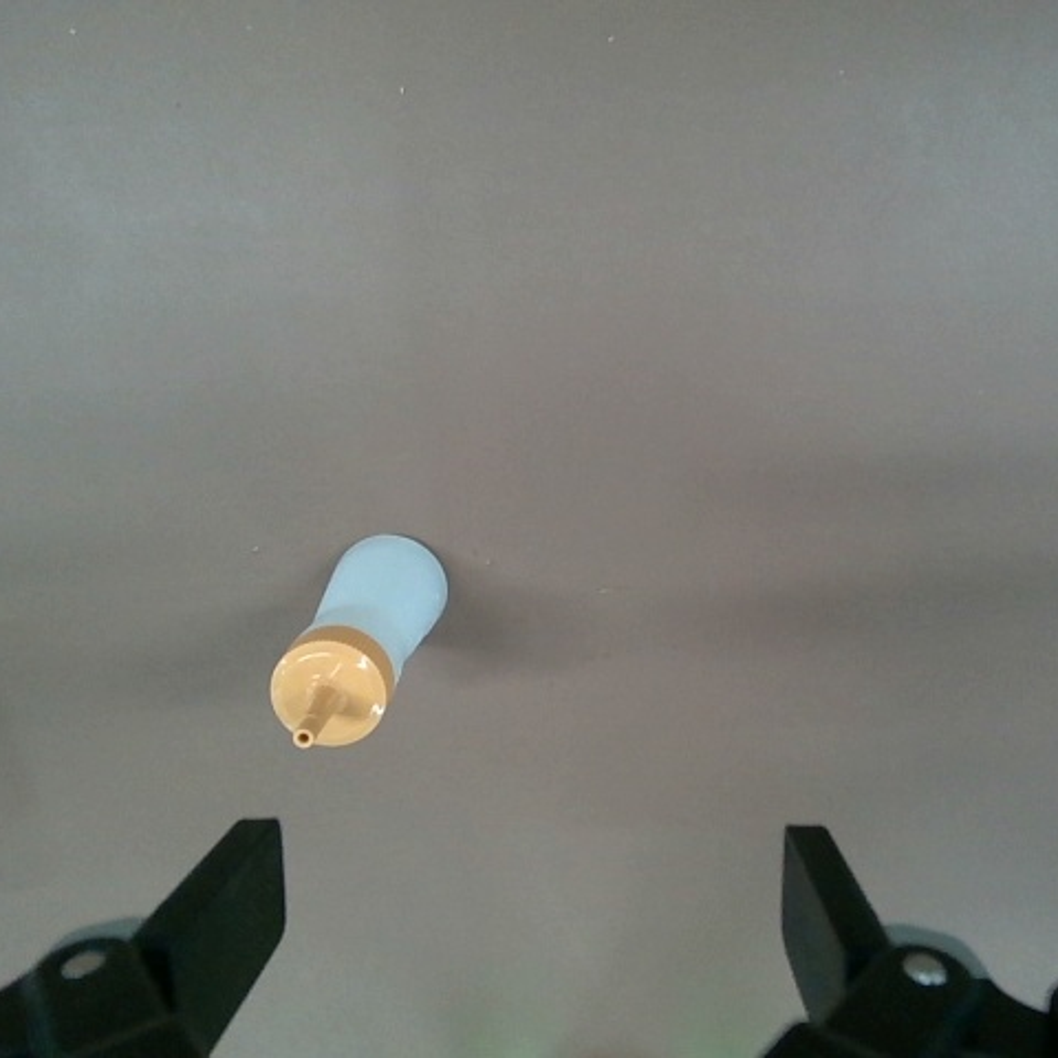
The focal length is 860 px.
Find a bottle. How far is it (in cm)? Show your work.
Pixel: (386, 594)
Endpoints: (315, 618), (402, 670)
Span in pixels = sqrt((402 - 315)^2 + (670 - 618)^2) = 101 px
Actual span: about 4.9 cm
Distance = focal length * actual span / span in pixels = 860 * 4.9 / 101 = 41.7 cm
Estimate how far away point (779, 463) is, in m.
0.53
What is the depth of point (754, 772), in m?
0.58
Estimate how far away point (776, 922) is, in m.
0.62
